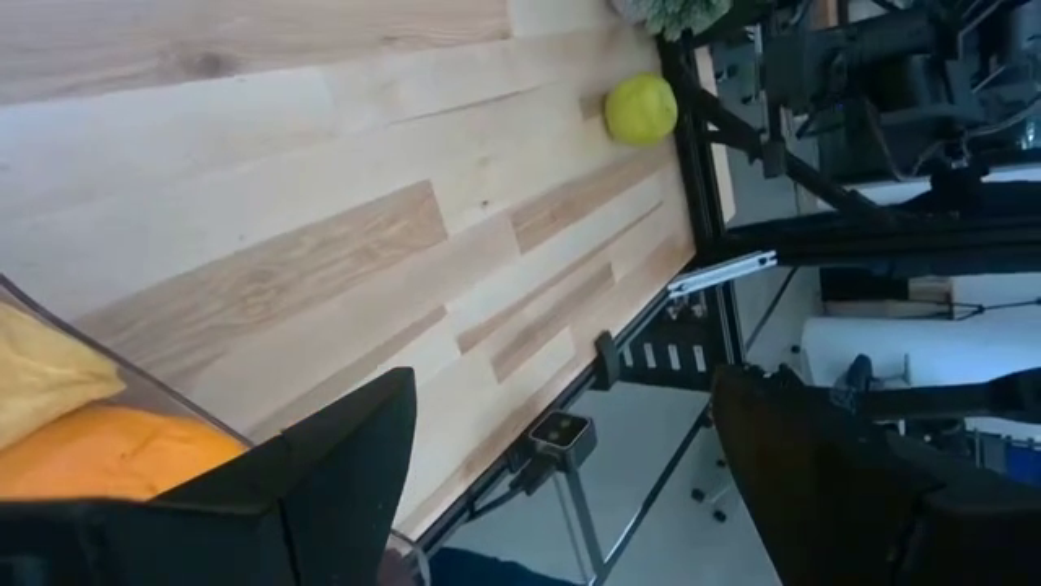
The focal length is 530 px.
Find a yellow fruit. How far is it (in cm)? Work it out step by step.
Location: (641, 111)
Edges: (605, 109), (677, 109)
Apparent span = 677 − 605 = 72 px
Physical span ≈ 8.0 cm
Distance = focal length × physical span / apparent span = 530 × 8.0 / 72 = 58.9 cm
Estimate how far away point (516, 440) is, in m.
0.462
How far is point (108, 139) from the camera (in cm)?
24.2
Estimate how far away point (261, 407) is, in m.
0.296
